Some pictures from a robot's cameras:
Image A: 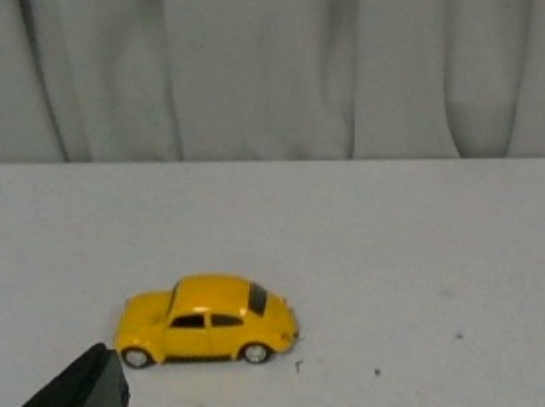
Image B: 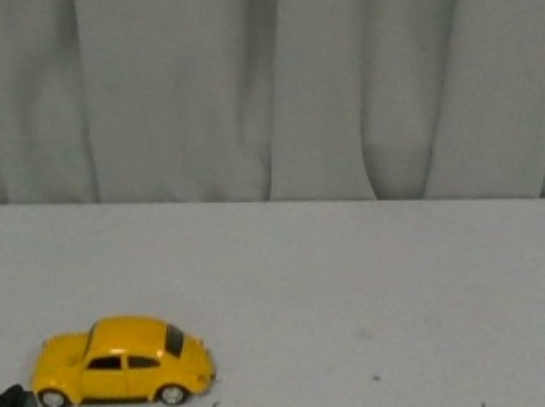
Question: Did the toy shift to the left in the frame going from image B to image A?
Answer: no

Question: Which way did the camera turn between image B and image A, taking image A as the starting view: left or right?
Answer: right

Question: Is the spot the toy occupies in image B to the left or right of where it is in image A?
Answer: left

